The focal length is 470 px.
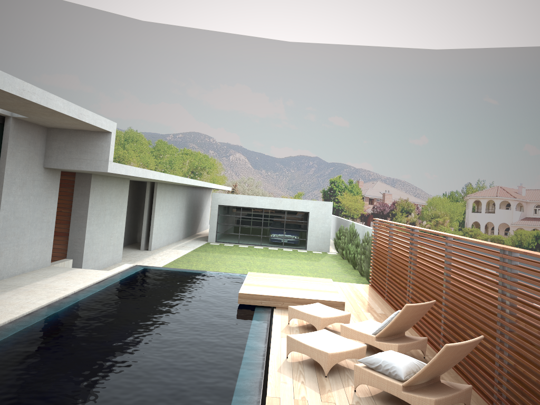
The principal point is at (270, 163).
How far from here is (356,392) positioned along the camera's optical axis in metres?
5.17

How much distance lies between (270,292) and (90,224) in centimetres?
695

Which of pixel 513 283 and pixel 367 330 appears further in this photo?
pixel 367 330

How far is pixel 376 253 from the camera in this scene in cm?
1161

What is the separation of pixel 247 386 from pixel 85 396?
1662 mm

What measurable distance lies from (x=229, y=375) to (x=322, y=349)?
1154 millimetres

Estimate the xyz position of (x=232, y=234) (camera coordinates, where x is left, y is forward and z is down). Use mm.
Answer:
(2120, 26202, 4023)

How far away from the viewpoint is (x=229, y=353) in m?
6.13

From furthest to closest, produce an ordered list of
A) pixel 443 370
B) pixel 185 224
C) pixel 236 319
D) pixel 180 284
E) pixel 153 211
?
1. pixel 185 224
2. pixel 153 211
3. pixel 180 284
4. pixel 236 319
5. pixel 443 370

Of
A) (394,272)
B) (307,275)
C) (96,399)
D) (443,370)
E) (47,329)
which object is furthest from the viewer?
(307,275)

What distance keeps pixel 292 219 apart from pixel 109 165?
54.4 feet

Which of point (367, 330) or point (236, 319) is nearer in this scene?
point (367, 330)

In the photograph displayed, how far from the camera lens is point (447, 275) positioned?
22.3ft

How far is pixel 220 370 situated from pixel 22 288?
17.2 ft

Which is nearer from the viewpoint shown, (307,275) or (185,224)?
(307,275)

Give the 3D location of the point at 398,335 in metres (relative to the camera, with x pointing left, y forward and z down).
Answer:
(-1.85, 6.71, 2.47)

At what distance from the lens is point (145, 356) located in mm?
5758

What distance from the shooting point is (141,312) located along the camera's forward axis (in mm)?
7785

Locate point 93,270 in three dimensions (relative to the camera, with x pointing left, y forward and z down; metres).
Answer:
(4.22, 11.12, 2.56)

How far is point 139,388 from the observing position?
4824 millimetres

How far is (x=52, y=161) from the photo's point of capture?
10644 millimetres

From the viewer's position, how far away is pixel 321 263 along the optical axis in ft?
67.9

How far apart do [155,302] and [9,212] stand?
12.0 feet
